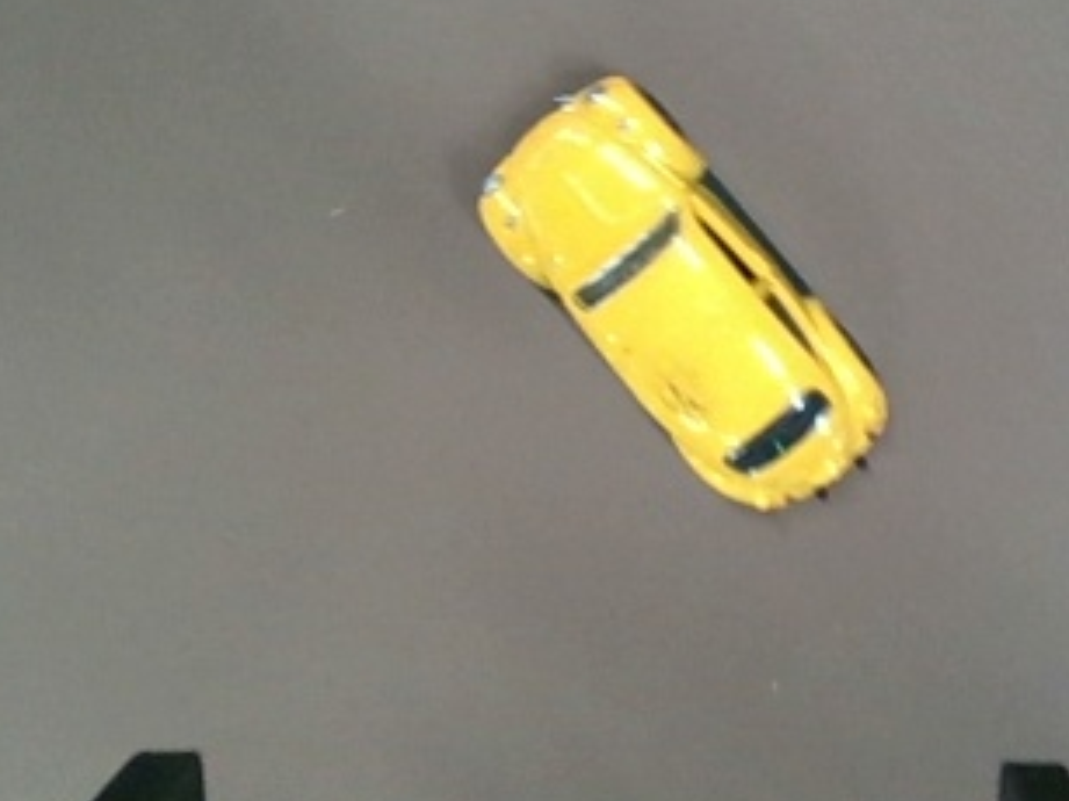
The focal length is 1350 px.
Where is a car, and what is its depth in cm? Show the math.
Position in the image: (680, 304)
Edge pixels: (533, 126), (842, 475)
Span in pixels = √((842 − 533)² + (475 − 126)²) = 466 px
Actual span ≈ 10.2 cm
Distance from the camera = focal length × actual span ÷ span in pixels = 1350 × 10.2 ÷ 466 = 29.5 cm
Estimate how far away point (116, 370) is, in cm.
33.2
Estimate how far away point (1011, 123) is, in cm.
30.5
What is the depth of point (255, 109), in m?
0.32
